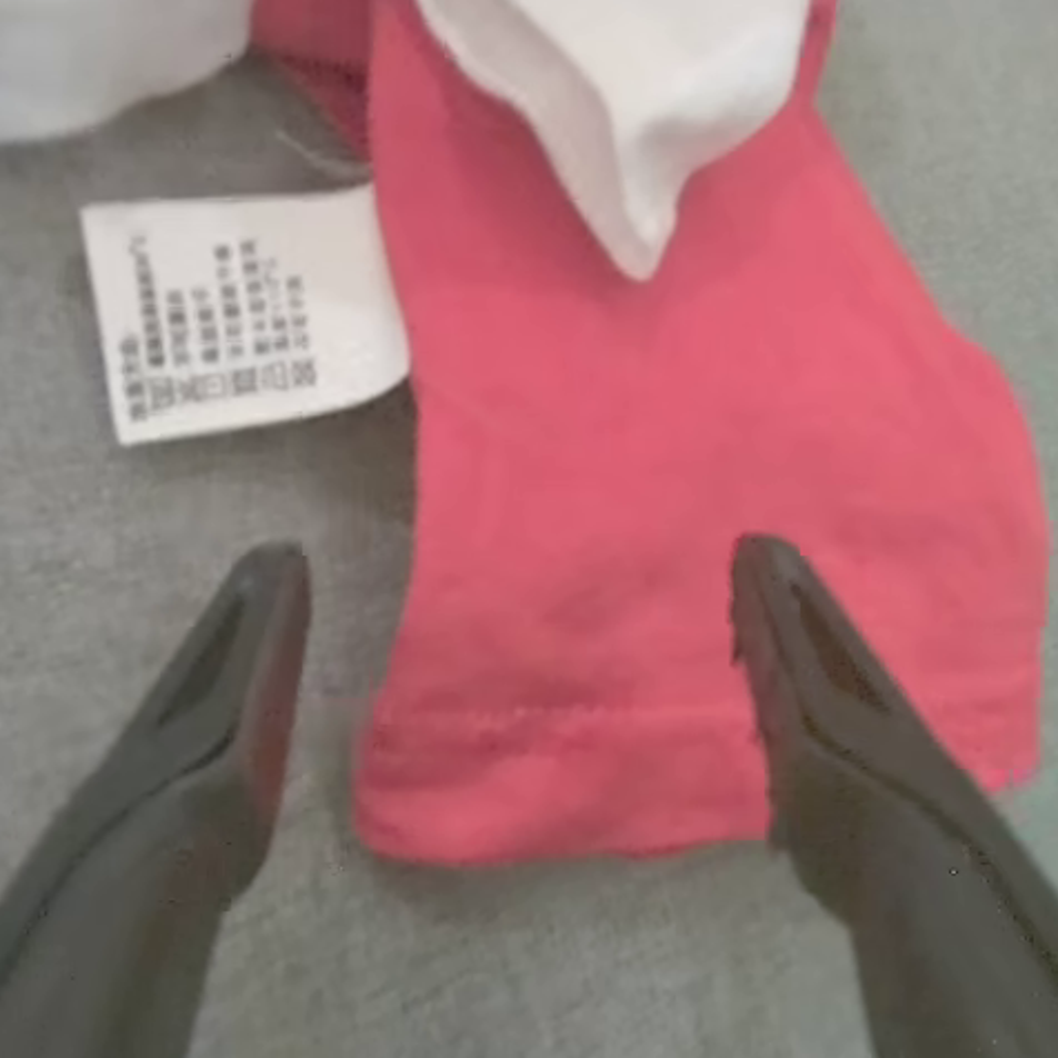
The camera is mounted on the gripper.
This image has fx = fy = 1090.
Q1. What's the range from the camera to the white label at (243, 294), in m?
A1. I'd say 0.130 m.

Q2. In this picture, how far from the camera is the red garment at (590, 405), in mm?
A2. I'd estimate 138 mm.

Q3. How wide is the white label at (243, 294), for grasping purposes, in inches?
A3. 1.4 in, roughly.

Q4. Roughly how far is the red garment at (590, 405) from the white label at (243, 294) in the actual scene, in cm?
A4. Straight line: 4.5 cm.

